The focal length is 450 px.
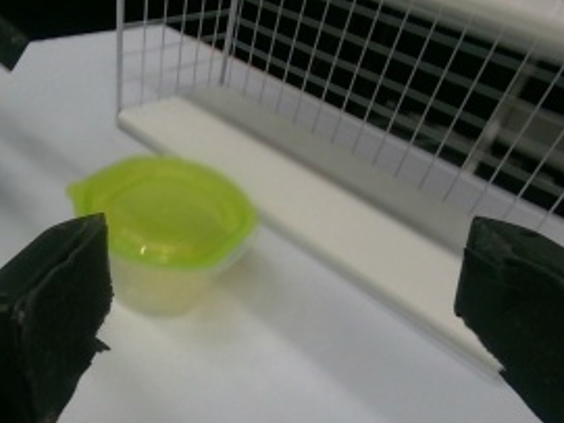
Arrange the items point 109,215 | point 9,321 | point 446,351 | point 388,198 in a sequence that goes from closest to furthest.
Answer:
point 9,321
point 109,215
point 446,351
point 388,198

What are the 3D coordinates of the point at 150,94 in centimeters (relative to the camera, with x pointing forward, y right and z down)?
(51.2, -15.2, -13.5)

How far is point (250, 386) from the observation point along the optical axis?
0.255 m

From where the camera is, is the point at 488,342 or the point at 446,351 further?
the point at 446,351

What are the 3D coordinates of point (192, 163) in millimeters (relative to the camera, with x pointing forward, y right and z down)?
(305, -61, -33)

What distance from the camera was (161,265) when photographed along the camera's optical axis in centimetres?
23.0

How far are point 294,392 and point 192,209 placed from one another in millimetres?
125

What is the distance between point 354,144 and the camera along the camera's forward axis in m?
0.494

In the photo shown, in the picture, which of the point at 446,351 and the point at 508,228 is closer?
the point at 508,228

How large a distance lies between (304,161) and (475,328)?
36.2cm

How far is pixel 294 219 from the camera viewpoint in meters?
0.370

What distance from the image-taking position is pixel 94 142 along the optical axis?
1.346 feet

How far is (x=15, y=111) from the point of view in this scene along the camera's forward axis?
1.380 feet

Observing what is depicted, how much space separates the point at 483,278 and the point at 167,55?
23.89 inches

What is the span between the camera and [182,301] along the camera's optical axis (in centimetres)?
28.5

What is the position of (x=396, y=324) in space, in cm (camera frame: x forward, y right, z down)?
(32.3, 7.9, 7.8)

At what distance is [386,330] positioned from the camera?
31.6 centimetres

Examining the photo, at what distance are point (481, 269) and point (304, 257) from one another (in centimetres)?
26.6

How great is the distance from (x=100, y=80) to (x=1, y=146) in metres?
0.175

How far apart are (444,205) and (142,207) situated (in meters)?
0.291

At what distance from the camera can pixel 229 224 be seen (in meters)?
0.273

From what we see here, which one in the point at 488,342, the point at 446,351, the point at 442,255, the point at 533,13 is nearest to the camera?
the point at 488,342

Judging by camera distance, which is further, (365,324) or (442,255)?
(442,255)
